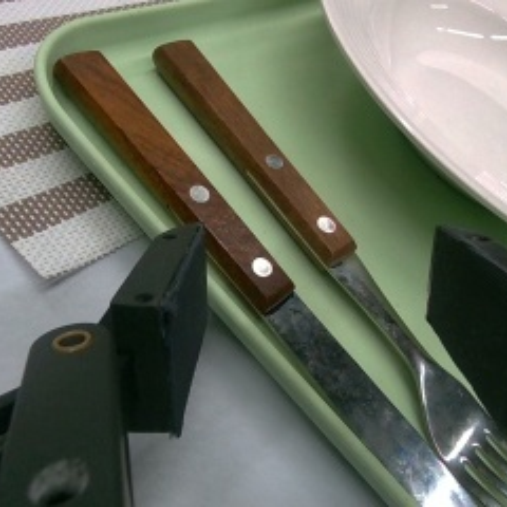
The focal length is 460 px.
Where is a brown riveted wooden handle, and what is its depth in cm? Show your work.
Position in the image: (100, 91)
Edge pixels: (154, 194), (191, 162)
Size in pixels = √((191 − 154)² + (194 − 162)²) = 49 px
Actual size ≈ 1.4 cm
Depth = focal length × actual size / size in pixels = 460 × 1.4 / 49 = 13.1 cm
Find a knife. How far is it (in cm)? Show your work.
Position in the image: (140, 140)
Edge pixels: (245, 299), (280, 269)
Size in pixels = √((280 − 245)² + (299 − 269)²) = 46 px
Actual size ≈ 1.3 cm
Depth = focal length × actual size / size in pixels = 460 × 1.3 / 46 = 13.0 cm
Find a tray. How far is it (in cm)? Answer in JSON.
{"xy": [265, 39], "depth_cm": 20.5}
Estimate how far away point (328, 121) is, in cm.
19.0
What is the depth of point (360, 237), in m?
0.161
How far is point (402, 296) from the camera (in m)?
0.153
